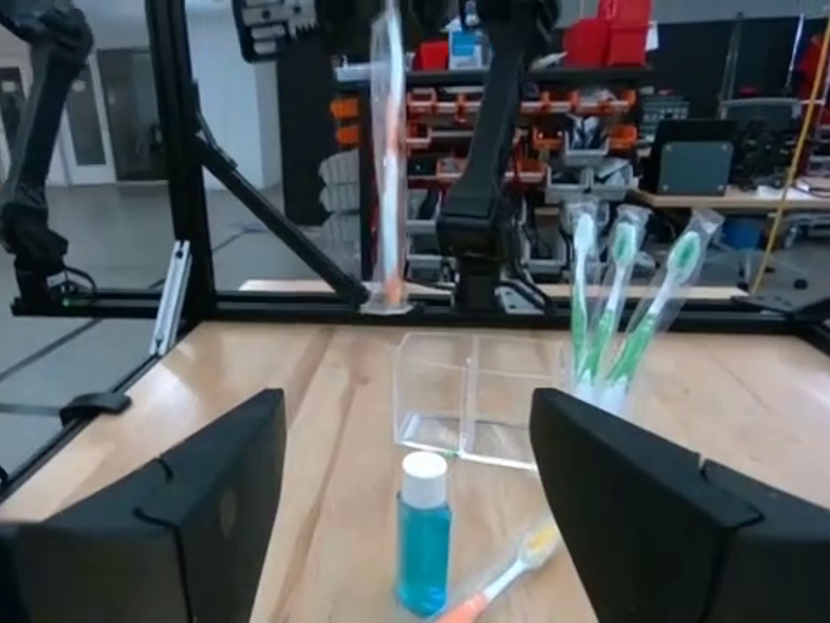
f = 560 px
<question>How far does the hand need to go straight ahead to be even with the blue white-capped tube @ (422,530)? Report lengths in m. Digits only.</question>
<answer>0.129</answer>
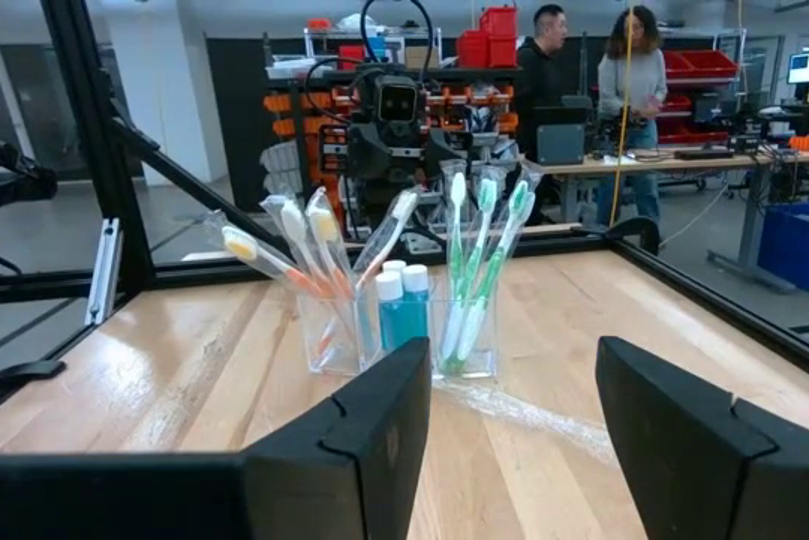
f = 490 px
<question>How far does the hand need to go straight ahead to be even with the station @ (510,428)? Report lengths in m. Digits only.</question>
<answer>0.210</answer>
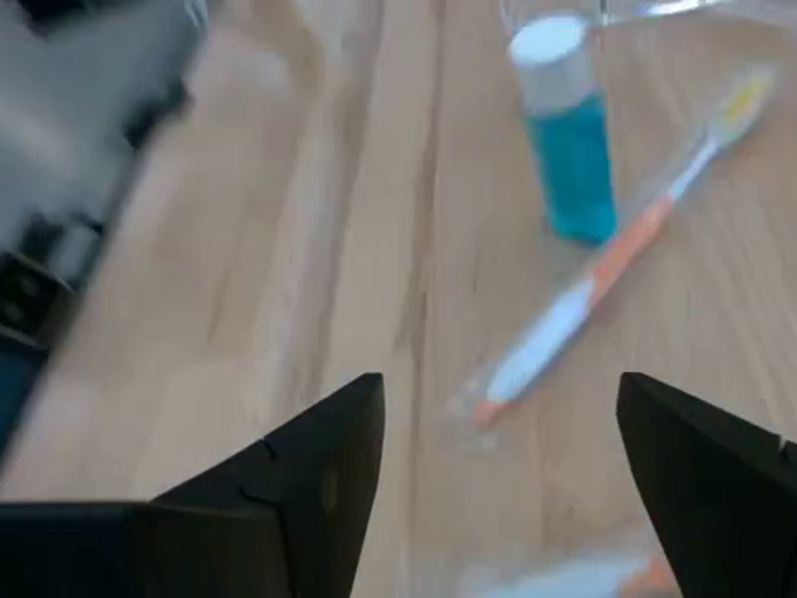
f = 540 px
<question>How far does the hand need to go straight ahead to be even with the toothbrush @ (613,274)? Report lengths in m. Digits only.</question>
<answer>0.101</answer>
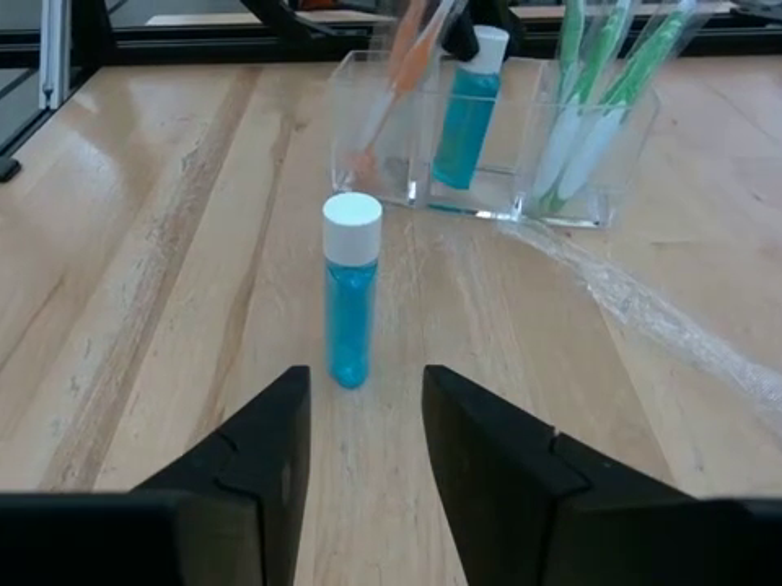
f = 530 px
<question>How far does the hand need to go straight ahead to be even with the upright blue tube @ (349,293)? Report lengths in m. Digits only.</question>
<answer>0.098</answer>
